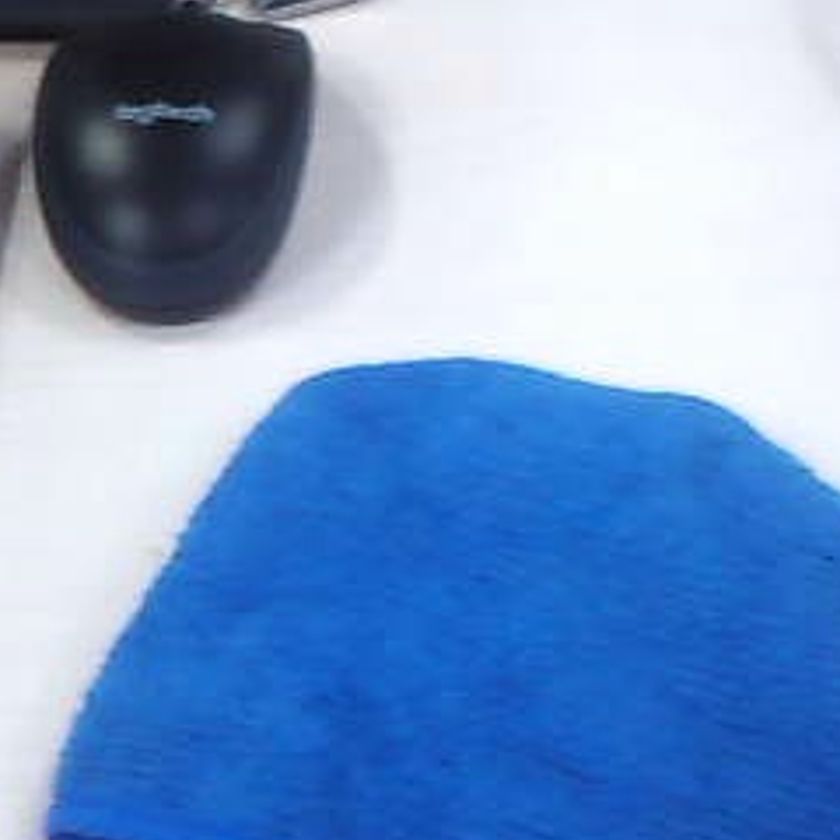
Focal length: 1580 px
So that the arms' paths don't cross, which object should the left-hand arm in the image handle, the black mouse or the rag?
The black mouse.
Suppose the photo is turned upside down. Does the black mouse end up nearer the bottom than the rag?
Yes.
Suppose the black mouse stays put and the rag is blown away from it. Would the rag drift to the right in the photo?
Yes.
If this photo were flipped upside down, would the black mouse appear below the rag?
Yes.
